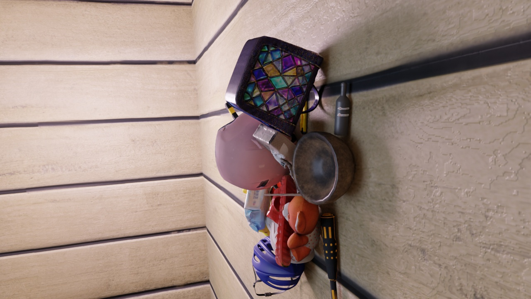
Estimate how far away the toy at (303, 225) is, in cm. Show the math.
Edges: (299, 195), (299, 263)
Physical size across the view ~ 16.9 cm
Size in the image = 263 - 195 = 68 px
Focal length ~ 380 px
Distance = focal length * physical size / size in the image = 380 * 16.9 / 68 = 94.4 cm
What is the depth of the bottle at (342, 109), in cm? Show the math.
Edges: (345, 82), (341, 137)
Physical size across the view ~ 12.0 cm
Size in the image = sqrt((345 - 341)**2 + (137 - 82)**2) = 55 px
Distance = focal length * physical size / size in the image = 380 * 12.0 / 55 = 82.9 cm
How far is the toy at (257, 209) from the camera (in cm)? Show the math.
Edges: (268, 188), (266, 235)
Physical size across the view ~ 16.9 cm
Size in the image = sqrt((268 - 266)**2 + (235 - 188)**2) = 47 px
Distance = focal length * physical size / size in the image = 380 * 16.9 / 47 = 136.6 cm
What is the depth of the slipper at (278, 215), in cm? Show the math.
Edges: (285, 175), (279, 265)
Physical size across the view ~ 23.9 cm
Size in the image = sqrt((285 - 279)**2 + (265 - 175)**2) = 90 px
Distance = focal length * physical size / size in the image = 380 * 23.9 / 90 = 100.9 cm
